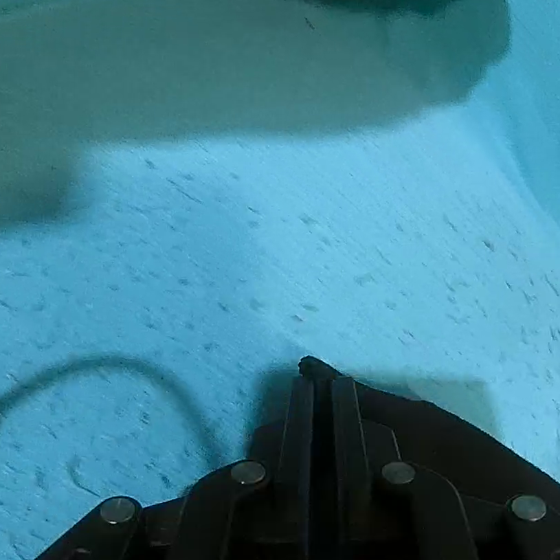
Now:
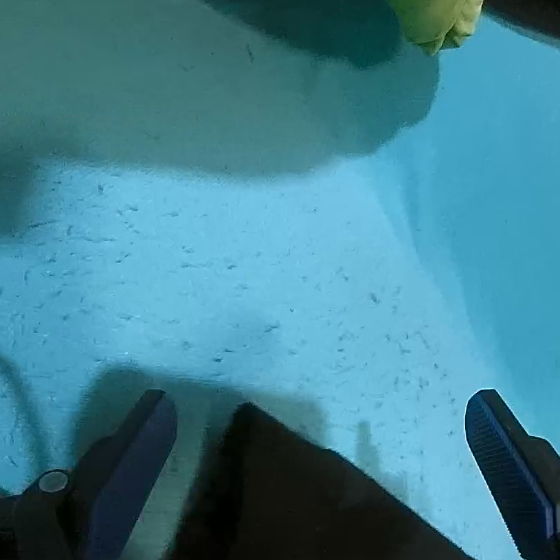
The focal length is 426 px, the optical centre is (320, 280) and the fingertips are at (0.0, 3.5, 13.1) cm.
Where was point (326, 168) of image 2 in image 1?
[418, 119]
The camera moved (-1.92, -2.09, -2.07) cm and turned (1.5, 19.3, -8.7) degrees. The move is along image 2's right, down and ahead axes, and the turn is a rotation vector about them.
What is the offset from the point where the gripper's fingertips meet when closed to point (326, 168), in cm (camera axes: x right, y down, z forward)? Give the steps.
In image 1: (418, 119)
Lens distortion: too large to triangulate
Depth ≈ 33.6 cm
Right of the camera ≈ 0.5 cm
Down from the camera ≈ -9.1 cm
From the fingertips = (right, down, depth) - fingertips = (0.5, -9.1, 33.6) - (0.0, 3.5, 13.1) = (0.5, -12.6, 20.5) cm
Between the fingers? no
